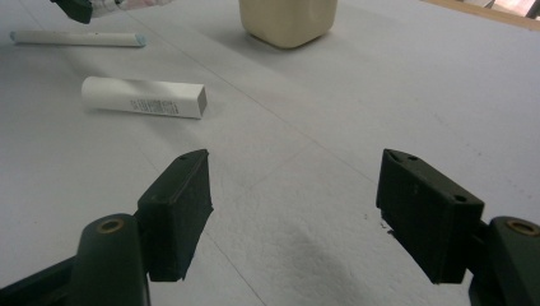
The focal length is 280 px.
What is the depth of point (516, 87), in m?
0.230
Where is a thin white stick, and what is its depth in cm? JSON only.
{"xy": [78, 38], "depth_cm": 28.6}
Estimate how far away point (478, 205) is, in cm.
6.5
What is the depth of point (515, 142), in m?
0.188
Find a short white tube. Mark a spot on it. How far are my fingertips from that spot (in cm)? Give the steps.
Where the fingertips would meet: at (291, 168), depth ≈ 11.2 cm
Short white tube: at (145, 97), depth ≈ 19.7 cm
Forward = object depth - fingertip depth = 19.7 - 11.2 = 8.5 cm
Right of the fingertips ≈ -9.7 cm
Down from the fingertips ≈ -4.6 cm
Straight-line distance = √(forward² + right² + down²) = √(8.5² + (-9.7)² + (-4.6)²) = 13.7 cm
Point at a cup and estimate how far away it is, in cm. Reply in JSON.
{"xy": [287, 19], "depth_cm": 24.6}
